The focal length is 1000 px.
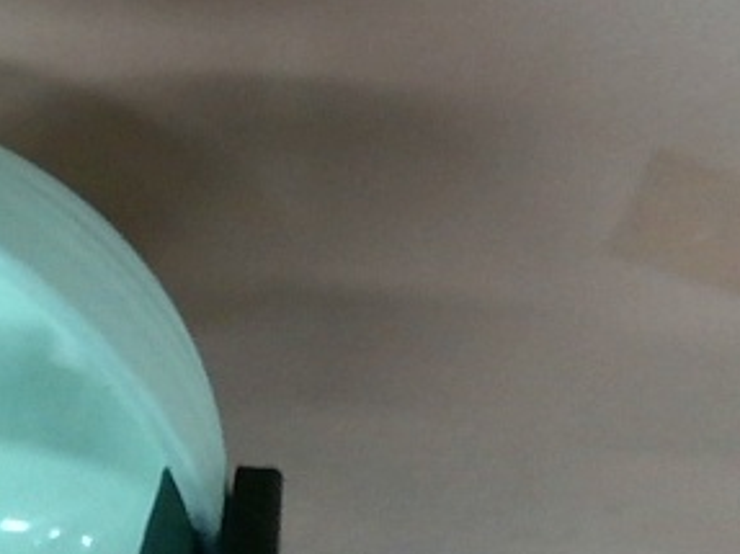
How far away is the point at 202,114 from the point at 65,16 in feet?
0.11

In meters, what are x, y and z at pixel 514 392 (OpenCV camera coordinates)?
(0.030, 0.024, 0.221)

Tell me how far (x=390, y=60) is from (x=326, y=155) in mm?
23

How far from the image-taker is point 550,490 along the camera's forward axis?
9.14 inches

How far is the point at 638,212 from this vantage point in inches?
7.87

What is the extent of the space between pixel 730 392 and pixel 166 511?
0.13 meters

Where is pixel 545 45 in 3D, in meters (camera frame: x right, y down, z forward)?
(0.032, -0.043, 0.185)

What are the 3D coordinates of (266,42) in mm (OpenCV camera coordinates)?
(-20, -45, 187)

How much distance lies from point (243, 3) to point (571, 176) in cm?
7.2

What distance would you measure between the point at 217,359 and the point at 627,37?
10.8 centimetres

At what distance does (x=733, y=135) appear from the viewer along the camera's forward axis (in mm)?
192

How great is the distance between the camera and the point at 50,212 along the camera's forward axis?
144 millimetres

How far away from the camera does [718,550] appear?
0.24m

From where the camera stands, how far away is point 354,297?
211 mm

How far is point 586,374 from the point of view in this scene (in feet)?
0.71

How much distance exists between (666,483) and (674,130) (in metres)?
0.08

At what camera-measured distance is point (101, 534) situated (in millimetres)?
199

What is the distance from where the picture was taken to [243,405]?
0.739 feet
